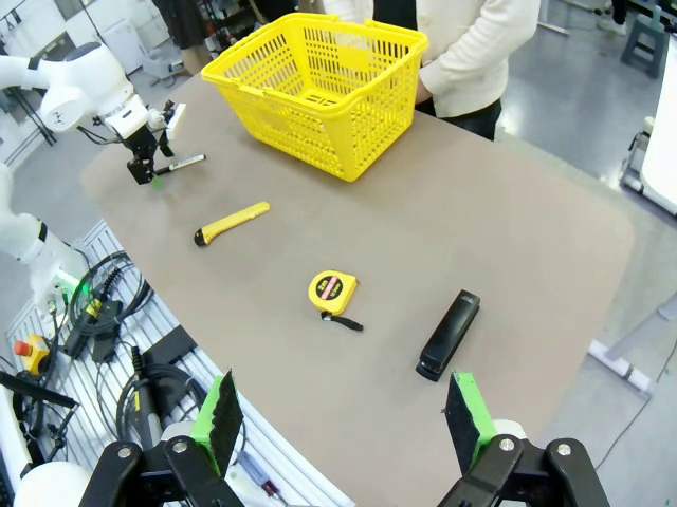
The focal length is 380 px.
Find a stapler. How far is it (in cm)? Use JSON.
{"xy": [450, 334], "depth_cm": 44.3}
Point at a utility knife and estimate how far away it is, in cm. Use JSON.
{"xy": [231, 222], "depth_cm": 64.8}
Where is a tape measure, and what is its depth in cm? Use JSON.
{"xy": [333, 290], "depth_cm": 52.8}
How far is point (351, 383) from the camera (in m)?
0.477
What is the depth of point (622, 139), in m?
1.727
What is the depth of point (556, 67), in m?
2.139
